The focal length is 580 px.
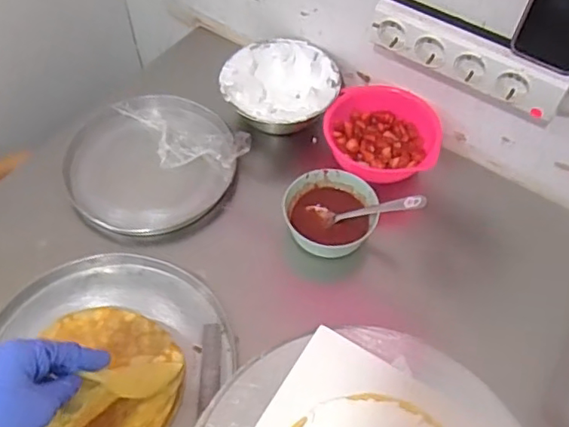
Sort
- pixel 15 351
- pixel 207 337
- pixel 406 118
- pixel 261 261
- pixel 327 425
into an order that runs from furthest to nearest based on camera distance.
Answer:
pixel 406 118
pixel 261 261
pixel 207 337
pixel 327 425
pixel 15 351

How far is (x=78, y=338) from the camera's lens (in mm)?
631

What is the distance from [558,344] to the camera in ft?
2.177

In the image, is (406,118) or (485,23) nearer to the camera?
(485,23)

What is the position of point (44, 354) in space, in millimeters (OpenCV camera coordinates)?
(-166, 98, 397)

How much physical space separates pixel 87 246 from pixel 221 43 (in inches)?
15.19

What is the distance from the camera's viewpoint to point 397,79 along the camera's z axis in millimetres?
809

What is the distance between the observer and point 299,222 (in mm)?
738

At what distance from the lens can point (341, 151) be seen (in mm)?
780

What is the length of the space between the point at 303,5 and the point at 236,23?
0.154 metres

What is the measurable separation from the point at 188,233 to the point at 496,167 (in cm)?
42.9

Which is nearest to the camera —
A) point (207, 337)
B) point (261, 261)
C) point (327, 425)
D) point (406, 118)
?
point (327, 425)

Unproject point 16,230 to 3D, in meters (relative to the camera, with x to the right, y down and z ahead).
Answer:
(-0.342, 0.022, 0.730)

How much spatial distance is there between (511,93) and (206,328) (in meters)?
0.446

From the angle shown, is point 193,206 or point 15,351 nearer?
point 15,351

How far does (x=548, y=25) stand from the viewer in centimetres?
99.1

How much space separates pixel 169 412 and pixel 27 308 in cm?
22.2

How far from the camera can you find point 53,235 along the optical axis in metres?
0.727

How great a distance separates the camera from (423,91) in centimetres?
79.8

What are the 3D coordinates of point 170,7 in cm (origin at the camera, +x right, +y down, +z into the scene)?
(-20.2, -36.5, 101.2)

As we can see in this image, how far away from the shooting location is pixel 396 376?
50.8 centimetres

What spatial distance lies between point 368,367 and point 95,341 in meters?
0.306
